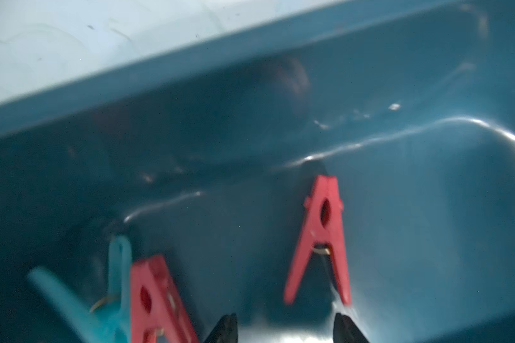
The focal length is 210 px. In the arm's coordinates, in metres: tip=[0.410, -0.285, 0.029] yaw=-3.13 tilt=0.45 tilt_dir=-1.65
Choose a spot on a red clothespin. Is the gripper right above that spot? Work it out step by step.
Red clothespin: pixel (159, 316)
Where the gripper would land: (285, 302)
Gap right in the image ≈ -0.057 m
Gap up in the image ≈ 0.000 m
Image right, in the arm's axes = (cos(yaw), sin(yaw)) = (cos(-3.13), sin(-3.13)) = (-1.000, -0.012)
Image up, in the arm's axes = (-sin(yaw), cos(yaw)) = (0.012, -1.000)
Move = gap right × image right + gap up × image up = -0.057 × (-1.000, -0.012) + 0.000 × (0.012, -1.000) = (0.057, 0.001) m
Target = tip + move = (0.410, -0.285) + (0.057, 0.001) = (0.467, -0.284) m
Distance to move = √(0.057² + 0.001²) = 0.057 m
Lined up (within 0.02 m)? 0.057 ≥ 0.02, so no
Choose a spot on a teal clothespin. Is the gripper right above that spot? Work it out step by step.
Teal clothespin: pixel (99, 324)
Where the gripper would land: (285, 302)
Gap right in the image ≈ -0.084 m
Gap up in the image ≈ -0.004 m
Image right, in the arm's axes = (cos(yaw), sin(yaw)) = (cos(-3.13), sin(-3.13)) = (-1.000, -0.012)
Image up, in the arm's axes = (-sin(yaw), cos(yaw)) = (0.012, -1.000)
Move = gap right × image right + gap up × image up = -0.084 × (-1.000, -0.012) + (-0.004) × (0.012, -1.000) = (0.084, 0.005) m
Target = tip + move = (0.410, -0.285) + (0.084, 0.005) = (0.494, -0.280) m
Distance to move = √(0.084² + 0.005²) = 0.084 m
Lined up (within 0.02 m)? 0.084 ≥ 0.02, so no
